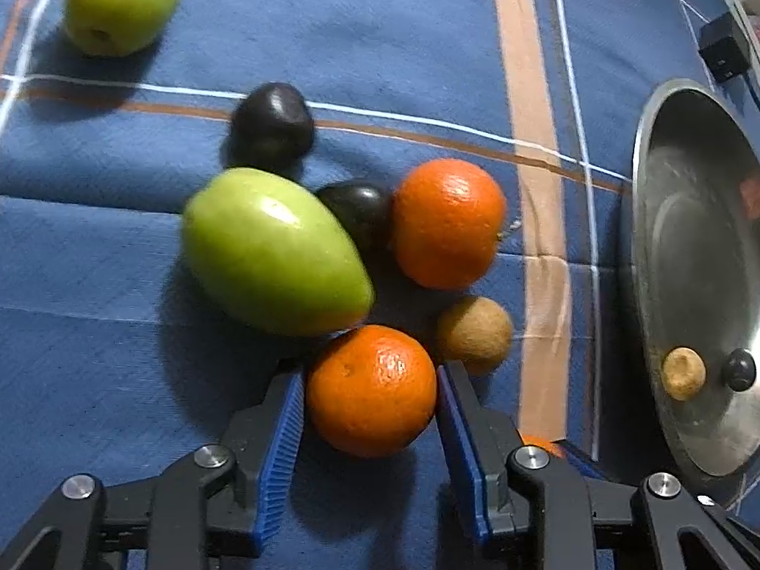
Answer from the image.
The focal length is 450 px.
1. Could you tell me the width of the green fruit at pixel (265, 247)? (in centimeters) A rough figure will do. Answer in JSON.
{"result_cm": 5}
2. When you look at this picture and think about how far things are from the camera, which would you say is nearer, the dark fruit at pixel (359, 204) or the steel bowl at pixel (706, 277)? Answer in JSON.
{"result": "dark fruit"}
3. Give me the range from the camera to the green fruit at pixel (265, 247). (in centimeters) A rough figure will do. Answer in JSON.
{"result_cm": 10}
